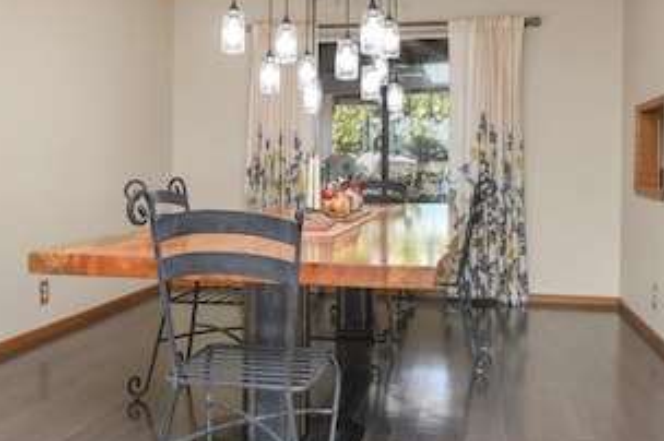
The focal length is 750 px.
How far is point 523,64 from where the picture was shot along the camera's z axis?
18.9 feet

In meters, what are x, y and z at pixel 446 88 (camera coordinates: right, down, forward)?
(0.91, -1.06, 5.98)

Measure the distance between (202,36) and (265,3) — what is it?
24.1 inches

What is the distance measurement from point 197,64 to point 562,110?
9.73 feet

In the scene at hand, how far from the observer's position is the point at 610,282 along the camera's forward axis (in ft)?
18.9

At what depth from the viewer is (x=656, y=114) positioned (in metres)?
4.89

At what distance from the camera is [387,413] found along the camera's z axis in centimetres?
324

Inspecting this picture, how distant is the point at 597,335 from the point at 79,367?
310cm

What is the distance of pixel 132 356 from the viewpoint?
13.4 ft

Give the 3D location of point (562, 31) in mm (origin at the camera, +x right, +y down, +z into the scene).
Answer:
(1743, -1441, 5689)

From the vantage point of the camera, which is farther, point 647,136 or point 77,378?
point 647,136

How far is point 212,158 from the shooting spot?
6277 millimetres

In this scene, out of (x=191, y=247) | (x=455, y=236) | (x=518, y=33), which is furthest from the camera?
(x=518, y=33)

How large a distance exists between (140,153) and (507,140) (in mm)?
2810

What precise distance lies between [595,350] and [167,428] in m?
3.04

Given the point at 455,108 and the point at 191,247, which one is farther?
the point at 455,108

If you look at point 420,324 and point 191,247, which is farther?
point 420,324

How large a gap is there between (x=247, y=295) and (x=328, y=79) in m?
3.72

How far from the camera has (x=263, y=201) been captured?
616cm

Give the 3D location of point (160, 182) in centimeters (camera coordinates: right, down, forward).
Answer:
(-143, -32, 617)

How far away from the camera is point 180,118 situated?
630 centimetres

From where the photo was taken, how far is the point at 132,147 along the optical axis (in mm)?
5573

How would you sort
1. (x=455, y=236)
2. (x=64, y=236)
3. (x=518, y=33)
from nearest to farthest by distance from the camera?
(x=455, y=236) → (x=64, y=236) → (x=518, y=33)
